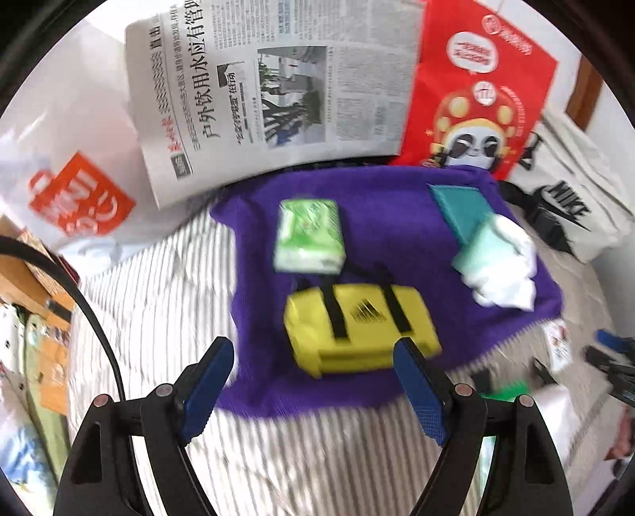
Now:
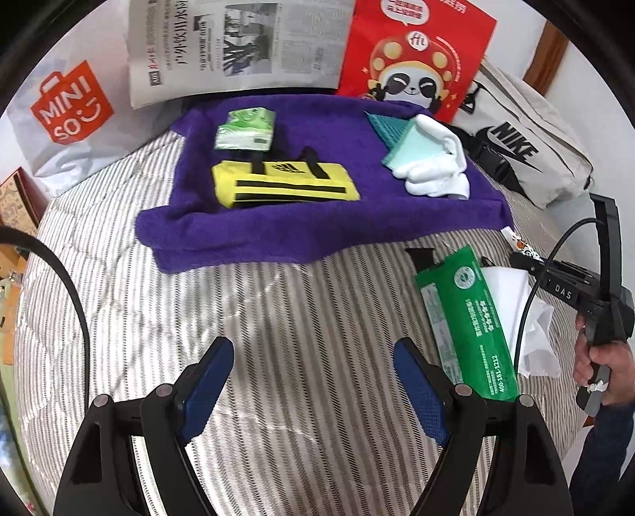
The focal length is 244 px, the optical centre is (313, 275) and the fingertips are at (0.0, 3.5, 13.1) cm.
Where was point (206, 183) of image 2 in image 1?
[270, 316]
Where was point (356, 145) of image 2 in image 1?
[423, 238]
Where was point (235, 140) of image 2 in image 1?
[300, 261]
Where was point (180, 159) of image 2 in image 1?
[236, 285]
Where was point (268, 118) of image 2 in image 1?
[334, 226]
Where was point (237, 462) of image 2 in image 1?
out of view
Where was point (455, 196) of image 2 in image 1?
[522, 308]
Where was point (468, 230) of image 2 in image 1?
[524, 329]
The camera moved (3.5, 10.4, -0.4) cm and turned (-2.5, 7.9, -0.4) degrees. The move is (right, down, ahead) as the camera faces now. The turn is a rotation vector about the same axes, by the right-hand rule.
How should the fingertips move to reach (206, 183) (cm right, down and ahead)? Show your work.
In image 1: (270, 316)
Lens distortion: too large to triangulate
Estimated depth ≈ 18.5 cm
Right of the camera ≈ -9.3 cm
Down from the camera ≈ -7.9 cm
Offset = (right, down, depth) − fingertips = (-9.3, -7.9, 18.5) − (0.0, 3.5, 13.1) = (-9.3, -11.4, 5.4) cm
Would closing now pinch that exact spot? no
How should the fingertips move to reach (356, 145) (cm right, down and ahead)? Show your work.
In image 1: (423, 238)
Lens distortion: too large to triangulate
Estimated depth ≈ 25.9 cm
Right of the camera ≈ 5.2 cm
Down from the camera ≈ -15.4 cm
Offset = (right, down, depth) − fingertips = (5.2, -15.4, 25.9) − (0.0, 3.5, 13.1) = (5.2, -18.9, 12.8) cm
Would closing now pinch that exact spot? no
